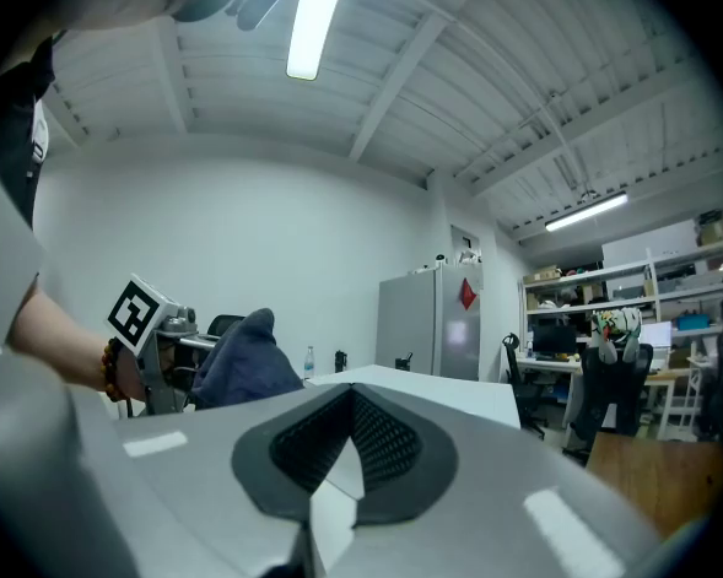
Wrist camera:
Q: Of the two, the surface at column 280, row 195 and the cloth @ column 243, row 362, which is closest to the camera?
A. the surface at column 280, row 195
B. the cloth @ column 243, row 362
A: B
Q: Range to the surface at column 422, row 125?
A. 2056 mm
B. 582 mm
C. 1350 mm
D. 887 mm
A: C
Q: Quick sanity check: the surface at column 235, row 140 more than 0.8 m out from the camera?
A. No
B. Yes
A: B
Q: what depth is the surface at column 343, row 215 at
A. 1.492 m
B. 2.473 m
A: A
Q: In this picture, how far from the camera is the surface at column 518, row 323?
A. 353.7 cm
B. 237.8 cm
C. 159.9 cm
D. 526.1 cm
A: B
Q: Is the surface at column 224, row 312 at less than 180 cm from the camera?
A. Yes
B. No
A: A
